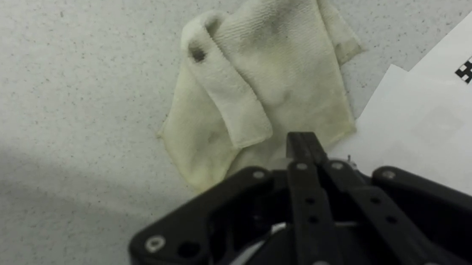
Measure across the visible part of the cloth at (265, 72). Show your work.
Actual size ≈ 18.2 cm
Edge pixels: (162, 127), (349, 28)
Size in the image = √((349 − 162)² + (127 − 28)²) = 212 px
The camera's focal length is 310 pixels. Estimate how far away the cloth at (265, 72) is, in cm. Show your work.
Distance from the camera = focal length × actual size / size in the image = 310 × 18.2 / 212 = 26.6 cm
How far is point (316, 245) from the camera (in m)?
0.077
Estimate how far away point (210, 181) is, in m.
0.315
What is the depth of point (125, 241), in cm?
31.1
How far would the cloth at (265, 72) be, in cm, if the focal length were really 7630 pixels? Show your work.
Distance from the camera = focal length × actual size / size in the image = 7630 × 18.2 / 212 = 655.0 cm
